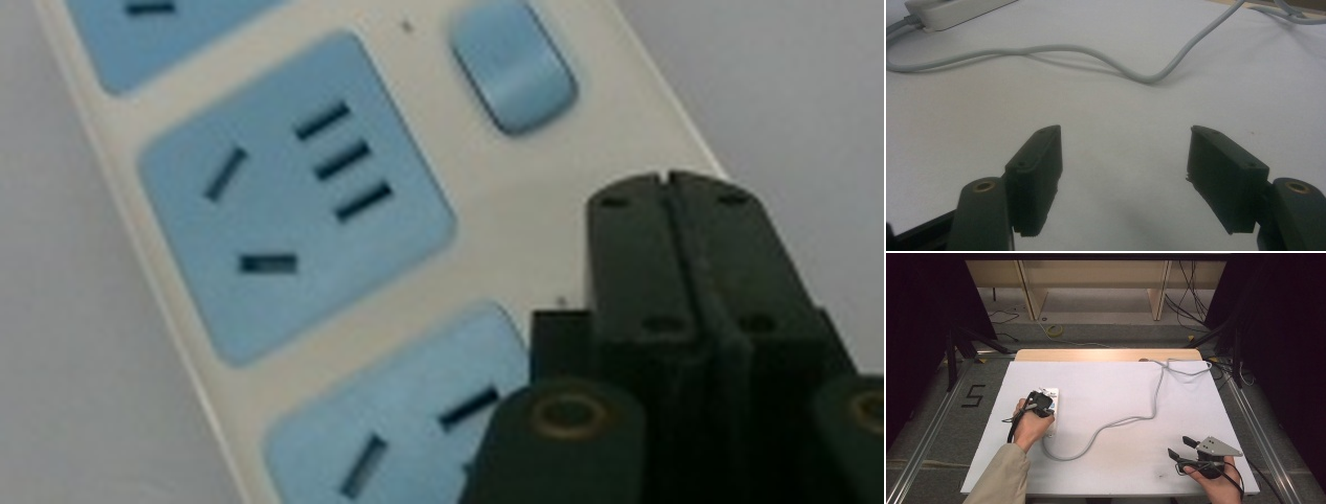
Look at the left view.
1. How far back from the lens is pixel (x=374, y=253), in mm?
About 125 mm from the camera.
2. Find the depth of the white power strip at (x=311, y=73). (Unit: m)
Approximately 0.132 m.
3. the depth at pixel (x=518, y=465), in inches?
Around 2.6 in.
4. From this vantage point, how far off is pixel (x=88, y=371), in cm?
I'd estimate 16.7 cm.
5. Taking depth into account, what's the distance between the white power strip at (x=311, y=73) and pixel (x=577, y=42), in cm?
Estimated: 3.6 cm.
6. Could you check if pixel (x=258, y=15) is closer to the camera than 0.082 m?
No
